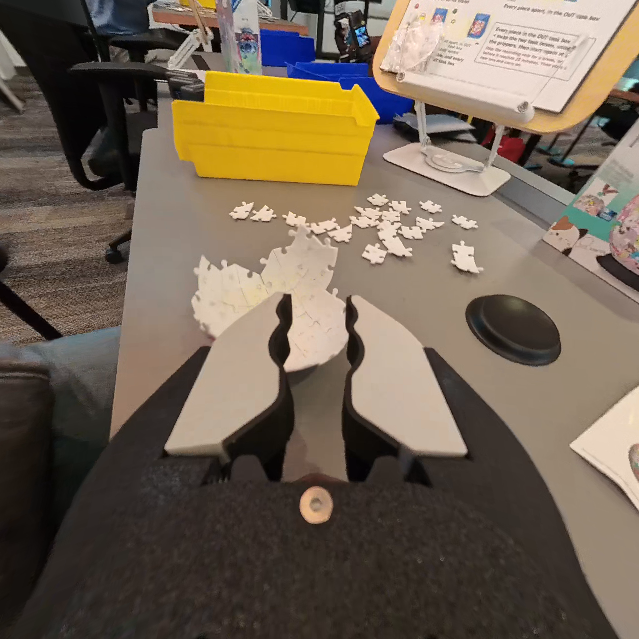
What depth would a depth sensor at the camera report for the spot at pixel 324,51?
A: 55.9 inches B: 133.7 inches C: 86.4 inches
B
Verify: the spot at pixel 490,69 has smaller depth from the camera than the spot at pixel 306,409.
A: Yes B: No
B
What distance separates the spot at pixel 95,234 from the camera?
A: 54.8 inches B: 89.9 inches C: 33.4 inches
A
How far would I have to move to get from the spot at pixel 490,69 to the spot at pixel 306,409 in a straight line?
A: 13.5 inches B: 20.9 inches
B
